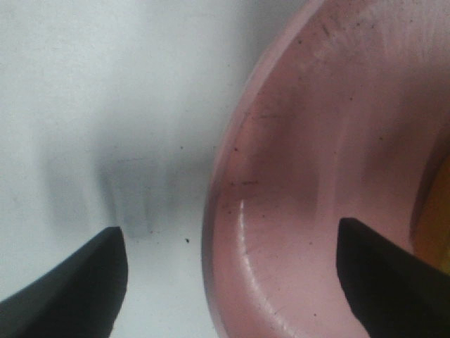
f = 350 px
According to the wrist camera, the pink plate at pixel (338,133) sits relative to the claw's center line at 0.03 m up.
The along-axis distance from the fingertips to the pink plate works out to 0.02 m.
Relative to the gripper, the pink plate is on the right.
